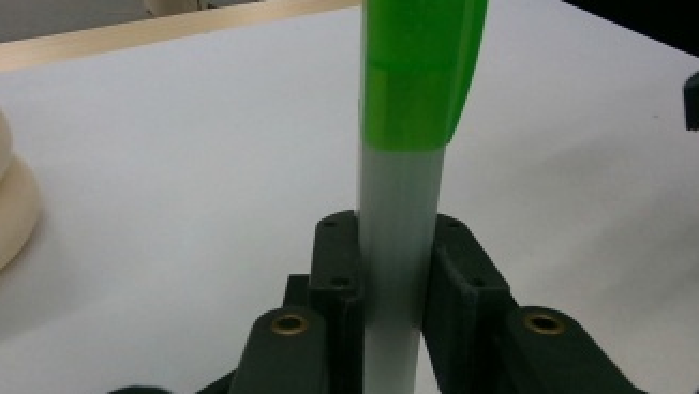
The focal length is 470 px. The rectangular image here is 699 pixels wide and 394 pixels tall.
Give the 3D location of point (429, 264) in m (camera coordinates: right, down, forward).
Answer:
(0.016, 0.013, 0.090)

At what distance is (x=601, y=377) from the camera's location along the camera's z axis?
5.8 centimetres

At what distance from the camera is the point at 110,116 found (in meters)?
0.293

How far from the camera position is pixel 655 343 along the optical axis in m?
0.210

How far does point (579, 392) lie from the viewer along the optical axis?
2.18 inches

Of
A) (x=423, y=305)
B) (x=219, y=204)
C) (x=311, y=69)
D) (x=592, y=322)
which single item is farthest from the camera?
(x=311, y=69)

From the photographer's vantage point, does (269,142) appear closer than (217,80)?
Yes

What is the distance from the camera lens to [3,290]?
7.56 inches

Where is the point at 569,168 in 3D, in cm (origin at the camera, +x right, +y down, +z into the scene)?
(14.6, -1.9, 30.9)

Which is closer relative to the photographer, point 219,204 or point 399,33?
point 399,33

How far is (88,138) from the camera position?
275 millimetres

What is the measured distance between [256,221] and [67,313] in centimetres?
9.2

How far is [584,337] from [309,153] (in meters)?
0.234

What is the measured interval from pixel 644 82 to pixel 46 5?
246.5 centimetres

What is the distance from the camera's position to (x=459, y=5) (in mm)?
66

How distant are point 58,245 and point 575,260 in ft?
0.843

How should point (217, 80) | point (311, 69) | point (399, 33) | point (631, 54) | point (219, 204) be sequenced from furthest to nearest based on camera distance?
point (631, 54) → point (311, 69) → point (217, 80) → point (219, 204) → point (399, 33)

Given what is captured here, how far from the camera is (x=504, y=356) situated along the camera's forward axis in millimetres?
70

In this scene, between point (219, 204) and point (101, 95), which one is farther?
point (101, 95)

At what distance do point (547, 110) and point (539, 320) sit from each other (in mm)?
329

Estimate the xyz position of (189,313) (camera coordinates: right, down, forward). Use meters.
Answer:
(-0.068, 0.050, 0.194)

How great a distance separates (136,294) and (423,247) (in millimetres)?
157

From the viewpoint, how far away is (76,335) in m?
0.180
